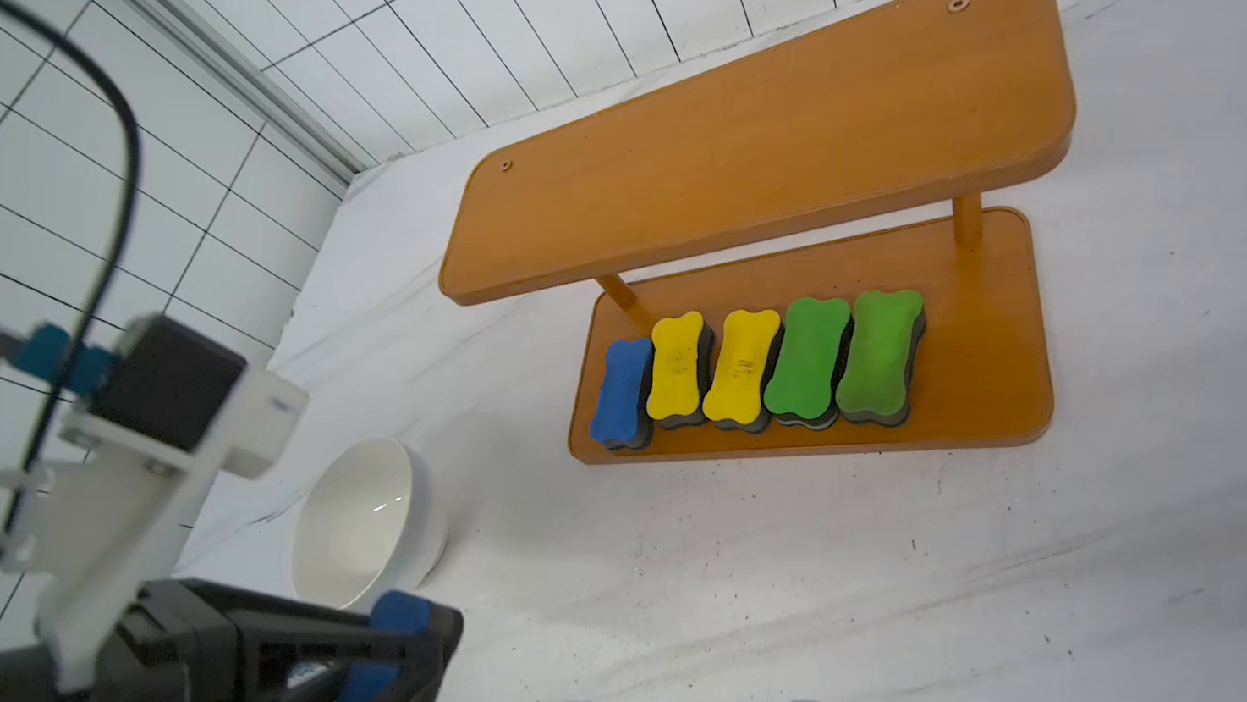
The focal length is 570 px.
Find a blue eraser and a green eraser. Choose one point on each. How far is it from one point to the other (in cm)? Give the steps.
Blue eraser: at (620, 427), depth: about 37.3 cm
Green eraser: at (874, 388), depth: about 30.4 cm
Offset across the image: about 14.5 cm
Depth offset = 37.3 - 30.4 = 6.9 cm
Straight-line distance = sqrt(offset across the image^2 + depth offset^2) = sqrt(14.5^2 + 6.9^2) = 16.1 cm
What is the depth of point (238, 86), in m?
0.697
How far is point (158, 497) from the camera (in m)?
0.157
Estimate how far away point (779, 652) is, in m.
0.301
